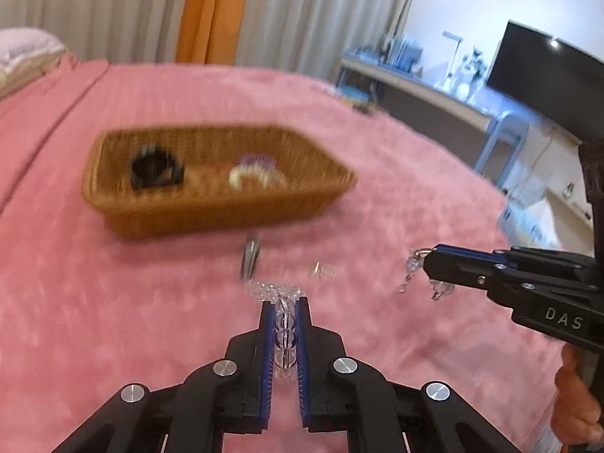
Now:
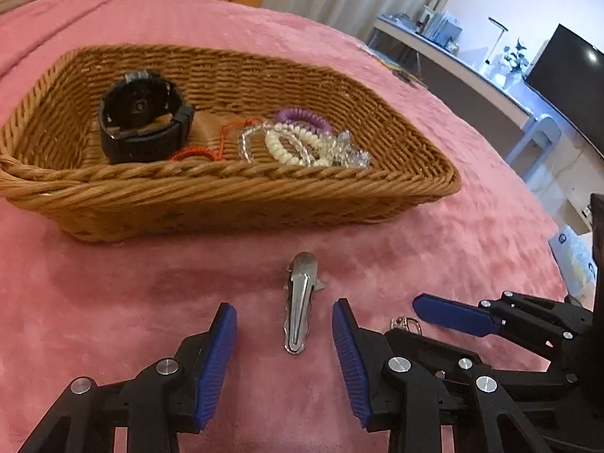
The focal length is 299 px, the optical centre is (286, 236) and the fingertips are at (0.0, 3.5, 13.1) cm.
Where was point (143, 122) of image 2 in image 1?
[155, 175]
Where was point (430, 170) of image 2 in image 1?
[338, 176]
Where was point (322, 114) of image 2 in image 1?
[270, 156]
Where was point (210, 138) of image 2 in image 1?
[197, 181]
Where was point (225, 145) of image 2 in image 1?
[206, 185]
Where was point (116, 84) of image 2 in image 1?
[136, 156]
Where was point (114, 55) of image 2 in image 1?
[129, 136]
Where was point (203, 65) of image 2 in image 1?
[187, 137]
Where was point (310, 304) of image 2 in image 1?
[254, 265]
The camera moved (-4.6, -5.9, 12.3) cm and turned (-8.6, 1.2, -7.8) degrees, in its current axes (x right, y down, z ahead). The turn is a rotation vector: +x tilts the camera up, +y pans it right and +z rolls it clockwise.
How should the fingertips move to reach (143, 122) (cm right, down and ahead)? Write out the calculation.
Match in image 1: (155, 175)
Lens distortion: too large to triangulate
Depth by eye ≈ 18.5 cm
Right of the camera ≈ -10.2 cm
Down from the camera ≈ -8.1 cm
From the fingertips = (right, down, depth) − fingertips = (-10.2, -8.1, 18.5) − (0.0, 3.5, 13.1) = (-10.2, -11.6, 5.4) cm
Between the fingers? no
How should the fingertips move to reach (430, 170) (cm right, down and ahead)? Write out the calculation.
Match in image 1: (338, 176)
Lens distortion: too large to triangulate
Depth by eye ≈ 21.5 cm
Right of the camera ≈ 11.5 cm
Down from the camera ≈ -5.3 cm
From the fingertips = (right, down, depth) − fingertips = (11.5, -5.3, 21.5) − (0.0, 3.5, 13.1) = (11.5, -8.8, 8.4) cm
Between the fingers? no
